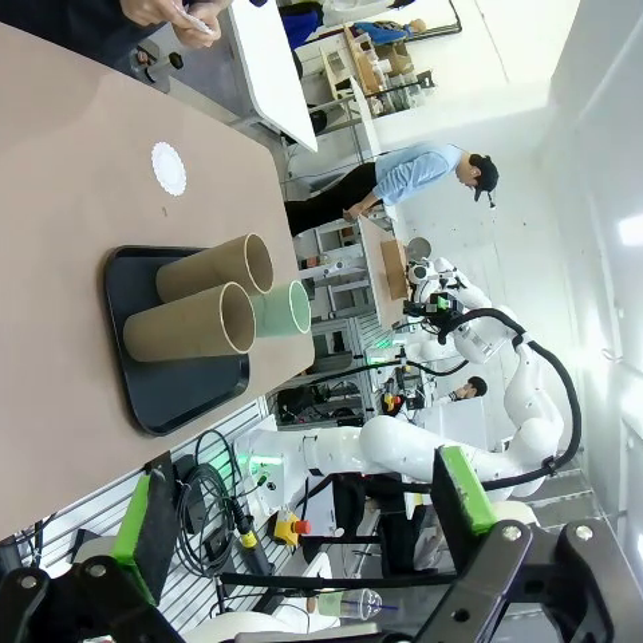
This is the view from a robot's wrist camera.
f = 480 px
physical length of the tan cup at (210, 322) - 17.2 centimetres
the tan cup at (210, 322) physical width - 7.1 centimetres
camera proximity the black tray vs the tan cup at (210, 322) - The tan cup
